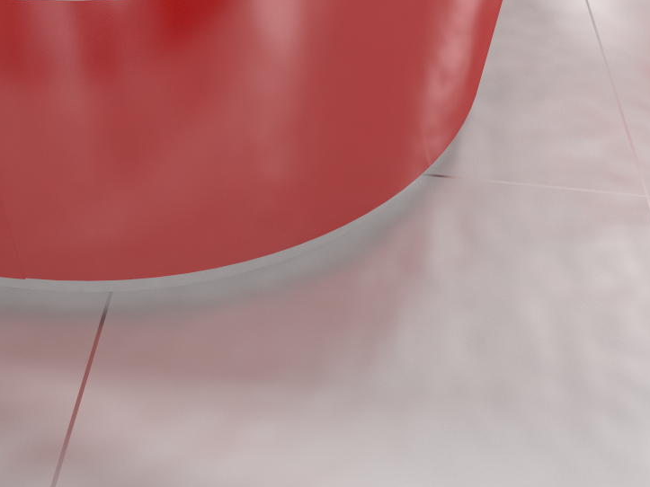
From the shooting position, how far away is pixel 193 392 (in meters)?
1.85

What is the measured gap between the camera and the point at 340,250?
218 centimetres

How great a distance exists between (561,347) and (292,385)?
2.27ft

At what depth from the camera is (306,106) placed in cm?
171

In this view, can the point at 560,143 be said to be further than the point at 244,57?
Yes

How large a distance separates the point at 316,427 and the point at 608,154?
136 cm

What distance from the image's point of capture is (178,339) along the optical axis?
194cm

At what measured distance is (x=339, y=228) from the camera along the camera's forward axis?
219 centimetres

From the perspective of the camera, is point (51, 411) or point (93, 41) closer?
point (93, 41)

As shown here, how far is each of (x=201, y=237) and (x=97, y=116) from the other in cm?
43

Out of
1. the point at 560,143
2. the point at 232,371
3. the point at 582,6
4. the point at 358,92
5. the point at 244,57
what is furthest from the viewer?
the point at 582,6

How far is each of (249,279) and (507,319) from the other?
2.22 ft

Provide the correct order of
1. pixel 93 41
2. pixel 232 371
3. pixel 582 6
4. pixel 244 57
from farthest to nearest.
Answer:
pixel 582 6 → pixel 232 371 → pixel 244 57 → pixel 93 41

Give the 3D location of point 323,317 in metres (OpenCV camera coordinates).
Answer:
(0.00, 0.19, 2.02)

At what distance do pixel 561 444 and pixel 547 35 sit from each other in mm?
1699

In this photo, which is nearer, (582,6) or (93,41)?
(93,41)

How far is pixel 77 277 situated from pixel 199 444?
502mm

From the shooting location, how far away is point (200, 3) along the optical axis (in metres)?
1.42

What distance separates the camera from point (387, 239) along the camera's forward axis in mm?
2222

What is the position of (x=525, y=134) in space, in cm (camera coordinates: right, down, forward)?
(65, -35, 258)

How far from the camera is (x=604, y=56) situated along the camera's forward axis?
9.55 ft

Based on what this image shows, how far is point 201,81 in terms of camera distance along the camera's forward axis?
5.08ft

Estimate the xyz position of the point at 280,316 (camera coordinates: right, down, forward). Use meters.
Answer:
(-0.11, 0.18, 2.01)
